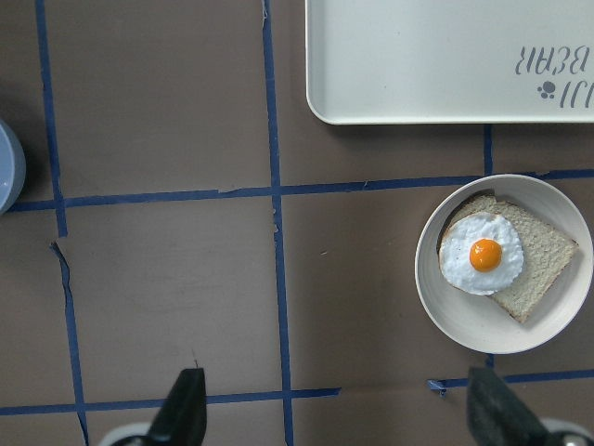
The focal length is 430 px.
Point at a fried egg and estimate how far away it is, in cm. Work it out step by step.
Location: (481, 255)
Edge pixels: (442, 273), (518, 236)
Apparent size = sqrt((518 - 442)^2 + (273 - 236)^2) = 85 px
Physical size: about 9.1 cm
Distance from the camera = focal length * physical size / apparent size = 430 * 9.1 / 85 = 46.0 cm
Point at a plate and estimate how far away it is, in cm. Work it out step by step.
Location: (471, 320)
Edge pixels: (440, 328), (568, 199)
Apparent size = sqrt((568 - 440)^2 + (328 - 199)^2) = 182 px
Physical size: about 19.5 cm
Distance from the camera = focal length * physical size / apparent size = 430 * 19.5 / 182 = 46.1 cm
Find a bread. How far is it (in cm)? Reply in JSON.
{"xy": [549, 250], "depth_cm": 47.3}
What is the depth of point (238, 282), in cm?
49.2
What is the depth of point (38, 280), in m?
0.486
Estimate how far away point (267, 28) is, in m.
0.467
